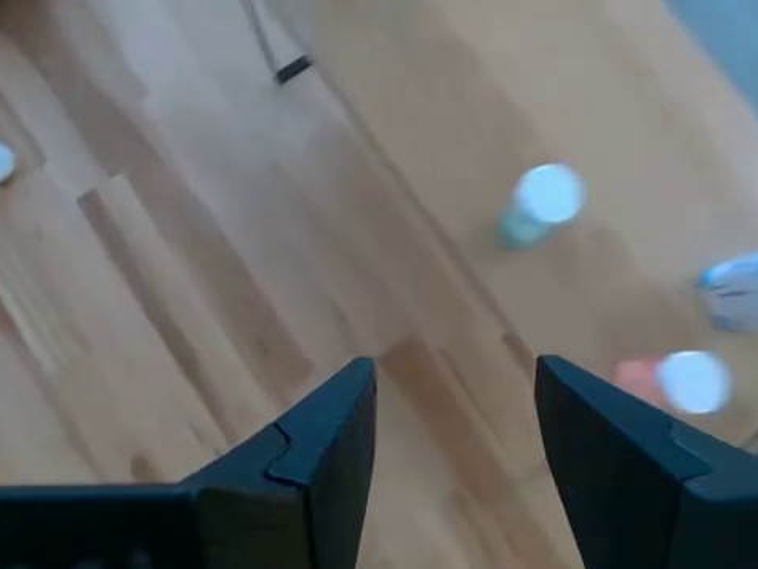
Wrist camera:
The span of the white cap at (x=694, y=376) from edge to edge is thirty millimetres.
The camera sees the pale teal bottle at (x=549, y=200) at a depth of two hundred twenty-four millimetres.
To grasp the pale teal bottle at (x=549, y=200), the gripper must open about twenty-six millimetres.
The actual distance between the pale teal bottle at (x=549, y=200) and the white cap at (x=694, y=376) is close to ninety-six millimetres.
